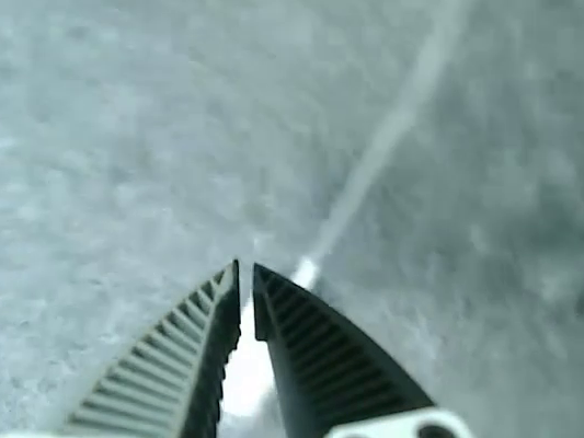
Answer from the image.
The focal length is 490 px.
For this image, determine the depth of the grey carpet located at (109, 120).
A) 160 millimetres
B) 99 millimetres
A

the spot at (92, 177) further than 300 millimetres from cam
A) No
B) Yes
A

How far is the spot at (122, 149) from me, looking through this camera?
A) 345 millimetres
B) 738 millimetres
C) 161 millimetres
C

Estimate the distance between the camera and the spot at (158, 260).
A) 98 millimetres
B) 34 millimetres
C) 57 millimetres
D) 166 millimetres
D

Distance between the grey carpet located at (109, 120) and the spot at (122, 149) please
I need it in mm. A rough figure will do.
10 millimetres.

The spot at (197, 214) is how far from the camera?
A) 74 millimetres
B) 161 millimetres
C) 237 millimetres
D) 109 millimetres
B

